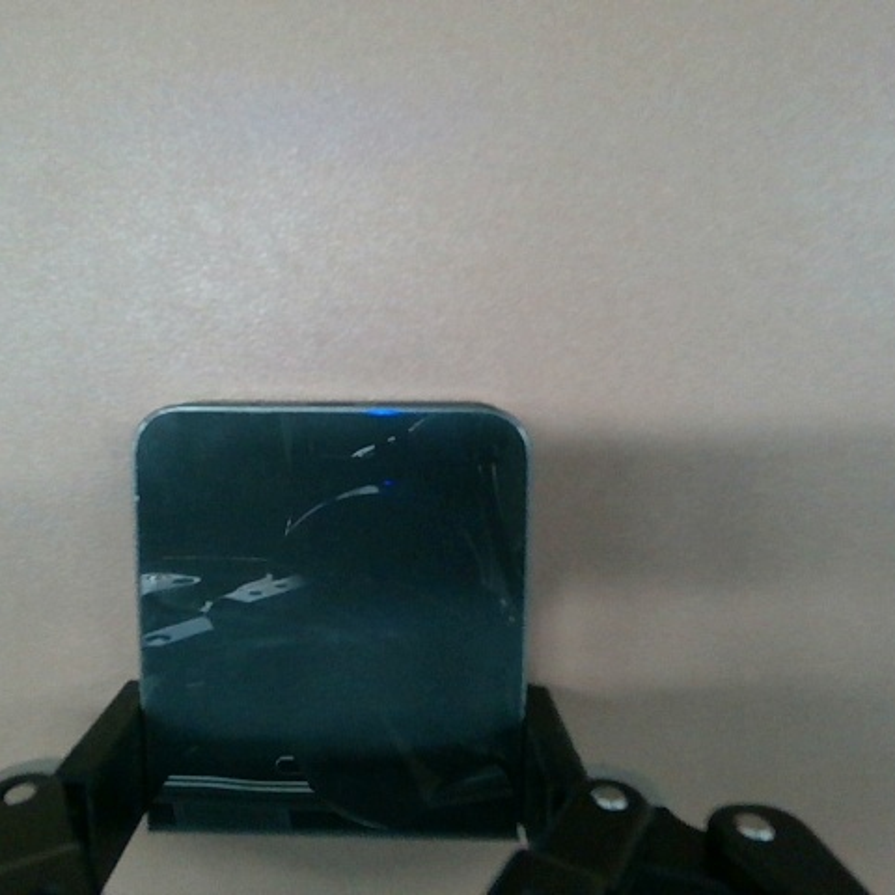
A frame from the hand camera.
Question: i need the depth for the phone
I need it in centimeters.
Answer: 13.3 centimetres

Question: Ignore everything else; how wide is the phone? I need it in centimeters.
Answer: 7.2 centimetres

